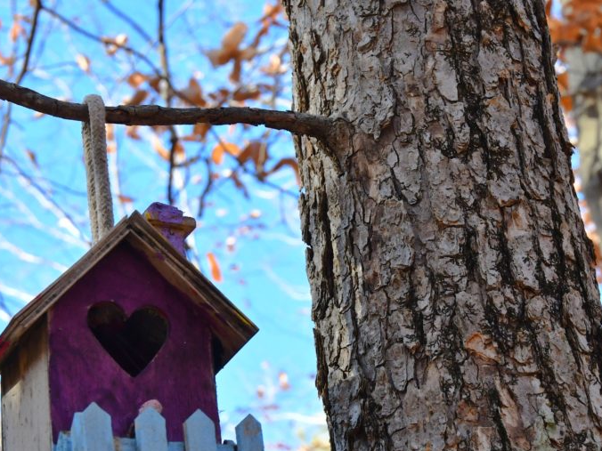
1. Can I get the width of the hanging rope at (98, 169)?
1.1 cm
2. From where this photo was taken, how far away is the bare tree branch at (173, 116)?
80.3 cm
3. From this vantage point, how far off is the hanging rope at (98, 169)?
86.0 cm
